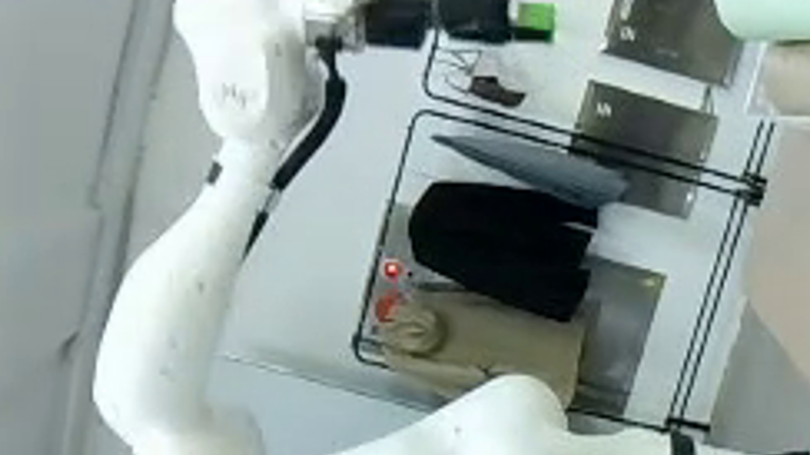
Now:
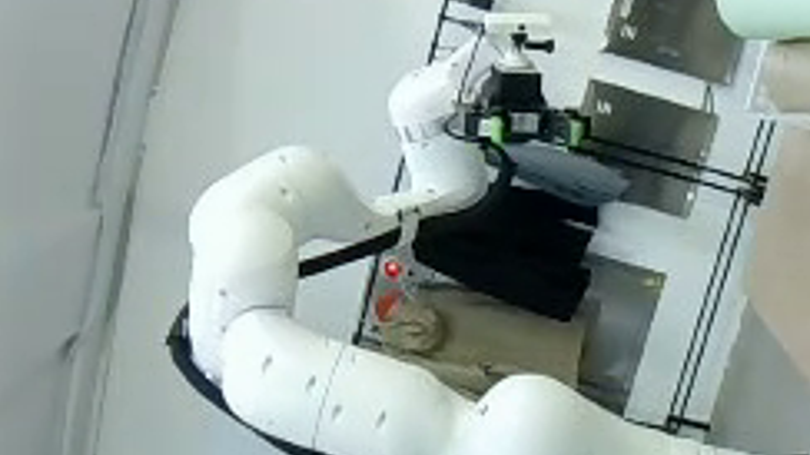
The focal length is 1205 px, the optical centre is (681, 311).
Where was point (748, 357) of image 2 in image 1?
[748, 356]
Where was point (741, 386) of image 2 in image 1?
[741, 386]
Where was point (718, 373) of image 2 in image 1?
[718, 373]
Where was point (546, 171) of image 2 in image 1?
[543, 172]
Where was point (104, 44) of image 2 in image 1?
[104, 46]
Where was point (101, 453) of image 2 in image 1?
[100, 454]
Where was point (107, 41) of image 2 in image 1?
[107, 42]
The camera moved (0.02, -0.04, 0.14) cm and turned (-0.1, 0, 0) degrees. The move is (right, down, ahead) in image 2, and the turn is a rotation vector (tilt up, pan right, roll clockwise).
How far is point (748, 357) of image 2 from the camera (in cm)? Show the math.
Same point in image 1: (748, 356)
Lens distortion: small
Corrected for the turn = (748, 356) rotated by (0.1, 0, 0) degrees = (748, 354)
Parallax in y = 354 - 357 = -3 px, too small to triangulate
Estimated depth ≈ 422.3 cm
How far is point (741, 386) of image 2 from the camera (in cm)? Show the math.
Same point in image 1: (741, 386)
Lens distortion: small
Corrected for the turn = (741, 386) rotated by (0.1, 0, 0) degrees = (741, 384)
Parallax in y = 384 - 386 = -2 px, too small to triangulate
Estimated depth ≈ 424.8 cm
